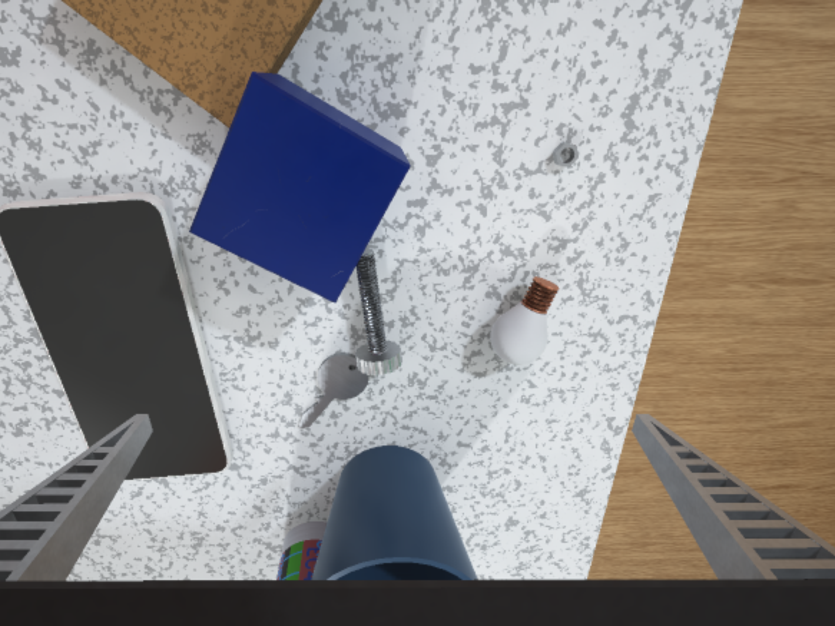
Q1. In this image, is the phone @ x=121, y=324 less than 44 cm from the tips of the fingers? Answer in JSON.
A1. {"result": true}

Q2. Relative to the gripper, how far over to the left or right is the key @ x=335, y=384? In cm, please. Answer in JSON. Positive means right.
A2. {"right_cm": -3.2}

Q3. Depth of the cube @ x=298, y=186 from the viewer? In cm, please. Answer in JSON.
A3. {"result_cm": 18.0}

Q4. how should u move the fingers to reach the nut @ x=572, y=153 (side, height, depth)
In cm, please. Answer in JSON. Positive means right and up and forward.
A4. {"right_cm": 8.2, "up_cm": 3.0, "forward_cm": 16.0}

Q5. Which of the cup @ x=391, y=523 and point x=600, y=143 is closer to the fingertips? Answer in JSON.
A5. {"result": "cup @ x=391, y=523"}

